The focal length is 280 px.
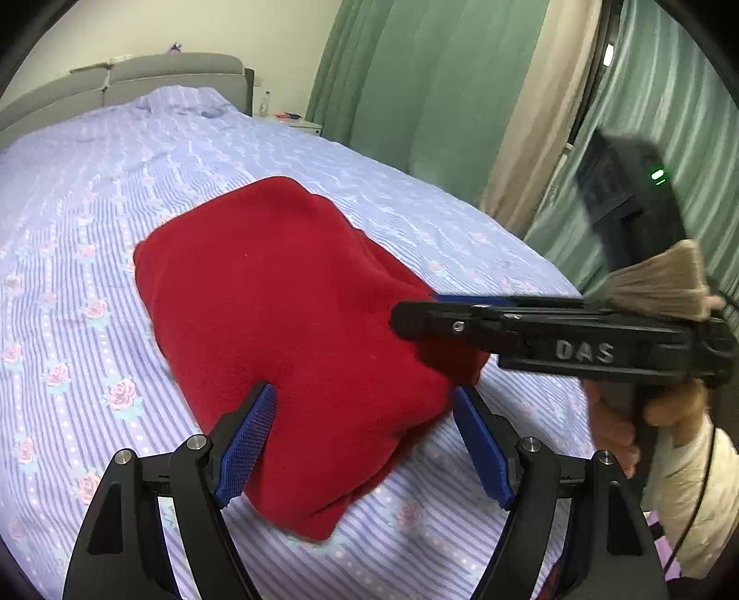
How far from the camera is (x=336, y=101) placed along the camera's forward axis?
1445 millimetres

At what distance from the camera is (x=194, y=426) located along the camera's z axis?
5.31 inches

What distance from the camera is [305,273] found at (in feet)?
0.525

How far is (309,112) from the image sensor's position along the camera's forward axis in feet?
5.440

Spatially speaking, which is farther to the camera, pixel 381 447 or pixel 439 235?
pixel 439 235

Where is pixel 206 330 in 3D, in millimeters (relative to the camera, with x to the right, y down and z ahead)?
(-83, 8, 132)

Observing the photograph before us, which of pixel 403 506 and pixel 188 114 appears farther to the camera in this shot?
pixel 188 114

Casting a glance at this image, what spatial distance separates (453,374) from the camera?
15.1 cm

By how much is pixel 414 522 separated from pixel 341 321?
0.129m

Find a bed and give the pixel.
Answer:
[92,194]

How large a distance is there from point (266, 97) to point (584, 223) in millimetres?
2010

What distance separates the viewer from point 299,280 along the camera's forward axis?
0.513ft

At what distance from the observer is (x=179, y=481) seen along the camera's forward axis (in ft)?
0.182

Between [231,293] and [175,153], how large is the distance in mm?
492

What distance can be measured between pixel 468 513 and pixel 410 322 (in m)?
0.135

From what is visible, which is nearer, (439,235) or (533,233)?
(439,235)

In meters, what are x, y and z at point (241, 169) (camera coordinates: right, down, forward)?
(-0.206, -0.242, 0.398)

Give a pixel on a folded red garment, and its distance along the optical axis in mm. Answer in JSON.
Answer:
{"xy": [296, 323], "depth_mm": 142}

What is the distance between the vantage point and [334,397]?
0.128m
